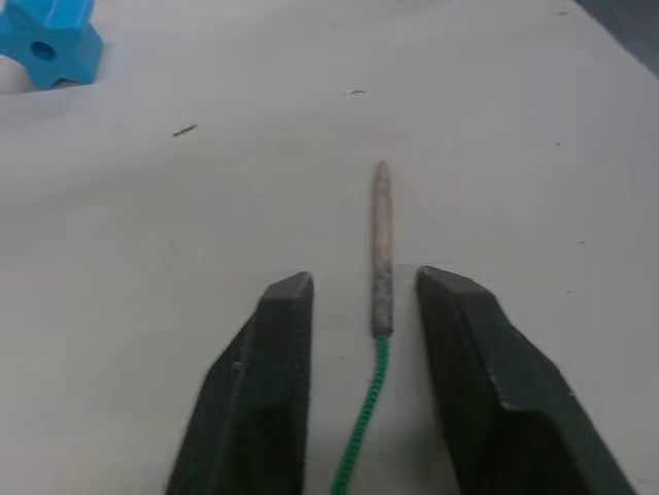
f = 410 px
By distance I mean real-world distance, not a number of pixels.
Question: how far is it the point at (340,267) to the point at (627,60)
Answer in a sentence.
Answer: Going straight from the point at (340,267) to the point at (627,60) covers 0.136 m.

Question: Quick one: depth of the point at (330,338)? Answer in a sentence.
Answer: The estimated depth of the point at (330,338) from the camera is 0.093 m.

Question: Which sits closer to the camera, the point at (627,60) or the point at (340,267), in this frame? Answer in a sentence.
Answer: Between the point at (340,267) and the point at (627,60), the nearer to the camera turns out to be the point at (340,267).

Question: What's the distance from my viewpoint to the point at (258,276)? Tell me briefly.
Answer: The depth of the point at (258,276) is 0.104 m.

Question: Give me the depth of the point at (604,29). Answer in a sentence.
Answer: Along the camera's viewing axis, the point at (604,29) is 0.158 m out.

Question: Could you tell me how far apart the point at (330,338) and the point at (604,29) really are? Answer in a sentence.
Answer: The 3D distance between the point at (330,338) and the point at (604,29) comes to 0.165 m.

